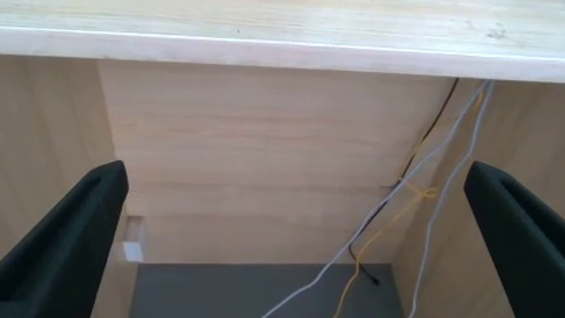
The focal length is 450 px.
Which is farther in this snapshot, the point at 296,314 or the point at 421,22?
the point at 296,314

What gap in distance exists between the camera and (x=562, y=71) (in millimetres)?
317

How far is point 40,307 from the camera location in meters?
0.078

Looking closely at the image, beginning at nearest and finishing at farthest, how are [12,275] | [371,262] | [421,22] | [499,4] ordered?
[12,275]
[421,22]
[499,4]
[371,262]

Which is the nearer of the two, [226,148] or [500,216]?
[500,216]

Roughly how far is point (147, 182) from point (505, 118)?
29.42 inches

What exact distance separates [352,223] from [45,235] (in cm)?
111.5

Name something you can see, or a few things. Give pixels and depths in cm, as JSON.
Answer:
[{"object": "counter", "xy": [239, 22], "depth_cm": 29.9}]

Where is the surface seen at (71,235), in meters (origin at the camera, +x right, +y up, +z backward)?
(-0.046, -0.017, -0.096)

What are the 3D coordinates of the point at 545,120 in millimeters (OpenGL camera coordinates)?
(426, 61, -747)

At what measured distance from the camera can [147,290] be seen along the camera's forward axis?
46.24 inches

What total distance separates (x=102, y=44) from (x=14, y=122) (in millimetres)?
298

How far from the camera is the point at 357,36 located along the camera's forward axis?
305 mm

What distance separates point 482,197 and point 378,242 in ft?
3.738

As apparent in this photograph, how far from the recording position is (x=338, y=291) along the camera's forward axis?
122.7 centimetres

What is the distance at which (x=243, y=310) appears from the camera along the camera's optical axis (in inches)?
45.78

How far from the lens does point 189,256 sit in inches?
47.73

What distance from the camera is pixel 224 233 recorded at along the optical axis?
1.158m
